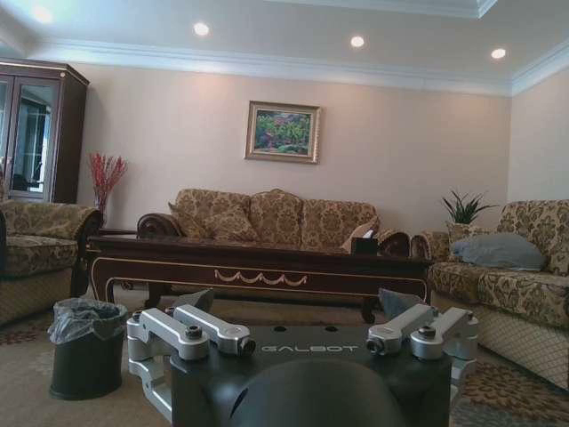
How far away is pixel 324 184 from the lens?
3861 mm

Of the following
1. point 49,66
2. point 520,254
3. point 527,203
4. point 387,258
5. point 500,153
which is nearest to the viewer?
point 387,258

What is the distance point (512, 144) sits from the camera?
391.5 cm

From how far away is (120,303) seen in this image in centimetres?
244.7

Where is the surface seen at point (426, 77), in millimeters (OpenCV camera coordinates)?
(1654, -1580, 3943)

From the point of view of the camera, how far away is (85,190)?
3.781 metres

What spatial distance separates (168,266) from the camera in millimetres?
1710

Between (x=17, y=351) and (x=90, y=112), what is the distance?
3049 mm

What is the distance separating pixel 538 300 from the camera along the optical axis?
148.8 cm

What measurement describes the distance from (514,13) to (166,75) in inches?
132.69

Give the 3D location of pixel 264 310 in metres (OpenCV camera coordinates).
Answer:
(-0.124, 0.700, 2.571)

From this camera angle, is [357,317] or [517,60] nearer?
[357,317]

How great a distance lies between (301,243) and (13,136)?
3004mm

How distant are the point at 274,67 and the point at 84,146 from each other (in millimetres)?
2280

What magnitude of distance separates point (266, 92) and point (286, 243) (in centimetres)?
174.2

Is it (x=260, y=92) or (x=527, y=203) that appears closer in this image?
(x=527, y=203)

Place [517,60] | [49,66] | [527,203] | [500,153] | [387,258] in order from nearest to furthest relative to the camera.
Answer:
[387,258], [527,203], [49,66], [517,60], [500,153]

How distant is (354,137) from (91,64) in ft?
10.001

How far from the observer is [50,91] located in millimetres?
3405

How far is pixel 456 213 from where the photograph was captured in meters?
3.650

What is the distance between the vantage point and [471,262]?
2171mm

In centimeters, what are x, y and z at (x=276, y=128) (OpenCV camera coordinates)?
(-5.8, -97.4, 386.4)

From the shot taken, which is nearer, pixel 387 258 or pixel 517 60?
pixel 387 258
